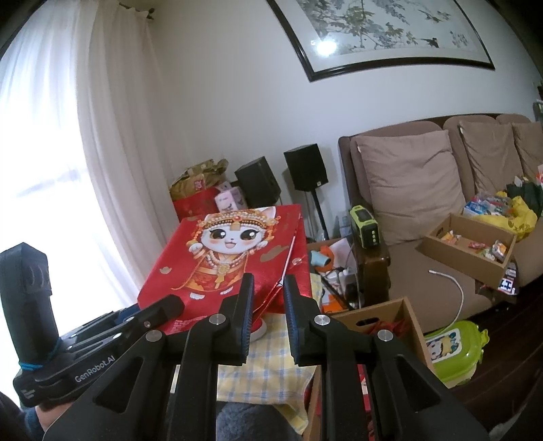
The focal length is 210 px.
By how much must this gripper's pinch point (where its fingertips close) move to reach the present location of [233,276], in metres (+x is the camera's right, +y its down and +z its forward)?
(-0.030, 0.009, 0.049)

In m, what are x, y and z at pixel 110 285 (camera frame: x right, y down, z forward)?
(-0.644, 0.251, 0.659)

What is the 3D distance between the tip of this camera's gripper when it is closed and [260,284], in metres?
0.034

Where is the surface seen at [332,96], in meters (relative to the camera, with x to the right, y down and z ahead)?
(0.381, -0.750, 1.007)

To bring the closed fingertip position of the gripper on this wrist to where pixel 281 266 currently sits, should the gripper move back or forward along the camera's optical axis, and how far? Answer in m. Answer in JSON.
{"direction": "forward", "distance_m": 0.043}

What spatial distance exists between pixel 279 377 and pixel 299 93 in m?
1.290

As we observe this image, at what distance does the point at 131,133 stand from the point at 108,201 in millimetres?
364

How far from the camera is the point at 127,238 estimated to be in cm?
72.4

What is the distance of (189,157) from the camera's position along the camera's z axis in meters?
1.264

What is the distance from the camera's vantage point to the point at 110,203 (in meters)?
0.669

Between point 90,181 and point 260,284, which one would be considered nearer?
point 260,284

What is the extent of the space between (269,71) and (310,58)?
0.853 feet

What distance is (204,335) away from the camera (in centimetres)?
6.9

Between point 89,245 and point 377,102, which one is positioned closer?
point 89,245

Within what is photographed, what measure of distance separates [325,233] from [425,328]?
75.5 centimetres

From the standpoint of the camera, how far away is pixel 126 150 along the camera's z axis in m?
0.750

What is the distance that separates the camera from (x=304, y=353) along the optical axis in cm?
6.5

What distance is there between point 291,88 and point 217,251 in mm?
1198

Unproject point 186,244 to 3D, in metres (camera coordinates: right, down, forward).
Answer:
(-0.086, 0.021, 0.215)

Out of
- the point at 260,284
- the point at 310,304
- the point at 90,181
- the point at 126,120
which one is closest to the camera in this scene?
the point at 310,304

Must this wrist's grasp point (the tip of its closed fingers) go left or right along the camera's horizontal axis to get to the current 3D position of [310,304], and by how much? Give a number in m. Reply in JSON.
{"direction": "right", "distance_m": 0.019}

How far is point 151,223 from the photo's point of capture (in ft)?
2.762

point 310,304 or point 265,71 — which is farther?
point 265,71

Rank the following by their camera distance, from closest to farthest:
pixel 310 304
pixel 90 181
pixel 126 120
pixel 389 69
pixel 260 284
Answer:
pixel 310 304 → pixel 260 284 → pixel 90 181 → pixel 126 120 → pixel 389 69

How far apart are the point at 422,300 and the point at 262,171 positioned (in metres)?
0.856

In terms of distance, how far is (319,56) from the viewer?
3.004 ft

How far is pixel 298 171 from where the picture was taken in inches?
41.48
